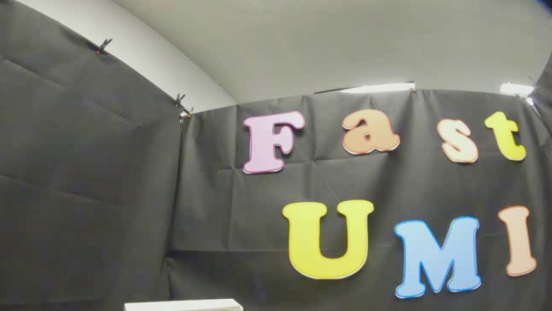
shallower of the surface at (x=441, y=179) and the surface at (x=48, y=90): The surface at (x=48, y=90)
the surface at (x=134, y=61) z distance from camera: 196 centimeters
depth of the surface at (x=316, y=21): 227 centimeters
